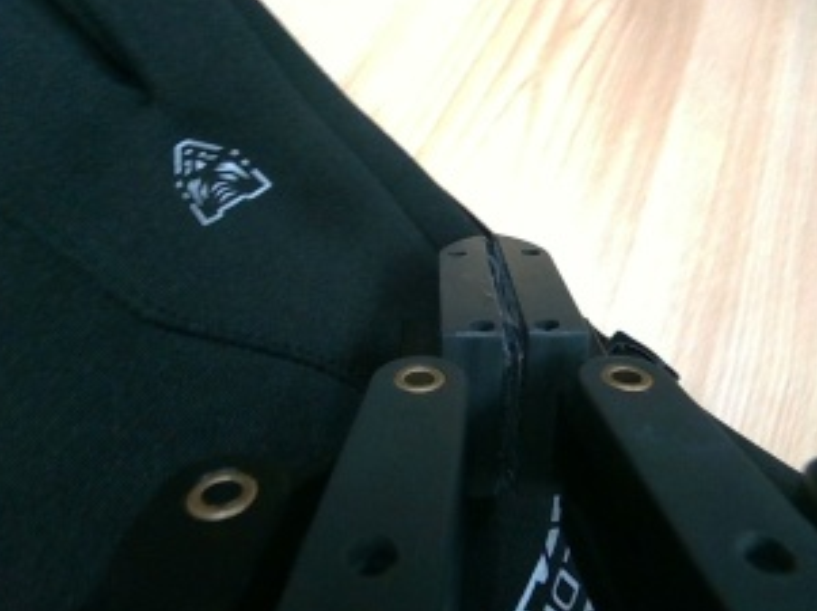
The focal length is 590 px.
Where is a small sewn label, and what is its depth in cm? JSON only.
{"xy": [221, 180], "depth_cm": 10.1}
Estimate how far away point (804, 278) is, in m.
0.157
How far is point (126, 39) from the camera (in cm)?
10.2
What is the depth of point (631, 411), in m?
0.069
